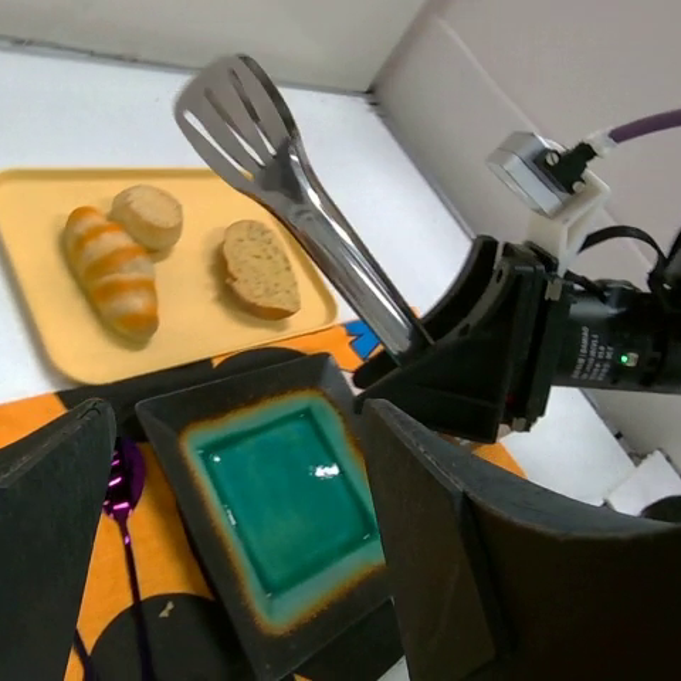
axial distance tip to the plate at <257, 447> ... 0.140 m
TCP to the round bun at <149, 213> along tool axis ... 0.320 m
the plate at <257, 447> lateral position vs fingertips ... 0.005 m to the right
